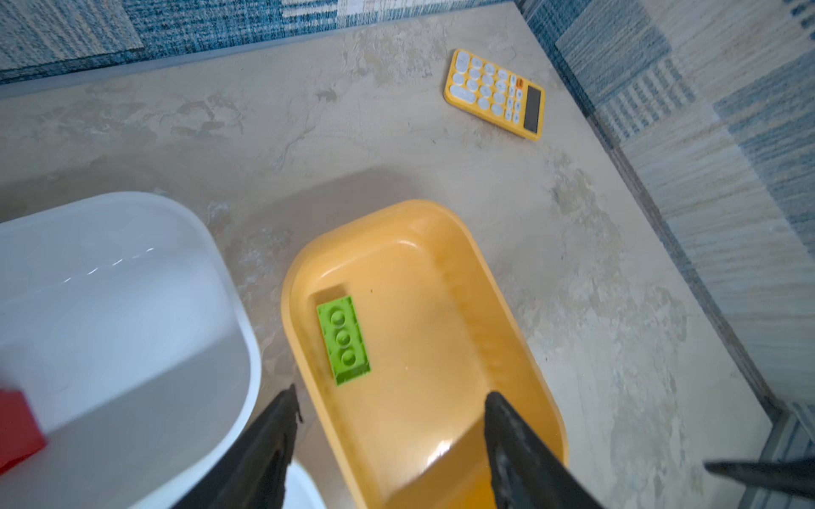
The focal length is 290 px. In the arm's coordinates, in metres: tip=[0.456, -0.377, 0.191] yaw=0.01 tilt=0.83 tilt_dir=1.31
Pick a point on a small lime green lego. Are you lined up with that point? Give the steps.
Small lime green lego: pixel (338, 315)
Where the gripper would land if lowered straight down: (335, 375)
Gap right in the image ≈ -0.001 m
Gap up in the image ≈ 0.045 m
Image right, in the arm's axes = (cos(yaw), sin(yaw)) = (cos(0.01), sin(0.01)) = (1.000, 0.010)
Image up, in the arm's axes = (-sin(yaw), cos(yaw)) = (-0.010, 1.000)
Move = gap right · image right + gap up · image up = -0.001 · (1.000, 0.010) + 0.045 · (-0.010, 1.000) = (-0.001, 0.045) m
Target = tip + move = (0.456, -0.377) + (-0.001, 0.045) = (0.455, -0.332) m
Length of the move = √((-0.001)² + 0.045²) = 0.045 m
Lined up (within 0.02 m)? 0.045 ≥ 0.02, so no
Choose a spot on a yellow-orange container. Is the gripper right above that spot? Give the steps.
Yellow-orange container: pixel (445, 345)
Where the gripper would land if lowered straight down: (335, 375)
Gap right in the image ≈ 0.106 m
Gap up in the image ≈ 0.021 m
Image right, in the arm's axes = (cos(yaw), sin(yaw)) = (cos(0.01), sin(0.01)) = (1.000, 0.010)
Image up, in the arm's axes = (-sin(yaw), cos(yaw)) = (-0.010, 1.000)
Move = gap right · image right + gap up · image up = 0.106 · (1.000, 0.010) + 0.021 · (-0.010, 1.000) = (0.106, 0.022) m
Target = tip + move = (0.456, -0.377) + (0.106, 0.022) = (0.562, -0.355) m
Length of the move = √(0.106² + 0.022²) = 0.108 m
Lined up (within 0.02 m)? 0.108 ≥ 0.02, so no
